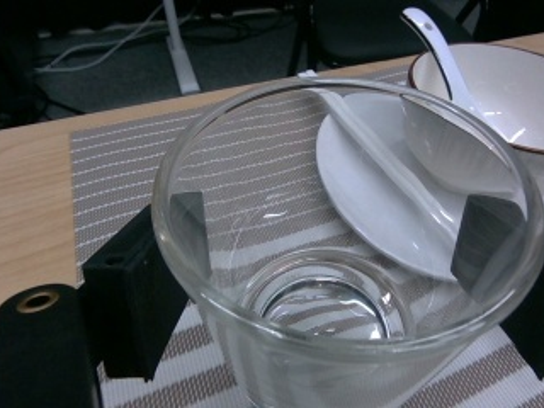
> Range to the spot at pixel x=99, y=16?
~5.3 feet
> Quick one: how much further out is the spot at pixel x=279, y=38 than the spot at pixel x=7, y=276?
~4.8 feet
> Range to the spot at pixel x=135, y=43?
~5.4 feet
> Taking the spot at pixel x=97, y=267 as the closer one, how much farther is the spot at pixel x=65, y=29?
~5.1 feet
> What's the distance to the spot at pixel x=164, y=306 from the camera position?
~0.3 feet
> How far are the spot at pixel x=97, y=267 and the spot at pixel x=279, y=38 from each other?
~5.8 feet
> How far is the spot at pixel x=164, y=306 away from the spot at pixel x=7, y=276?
~0.6 feet
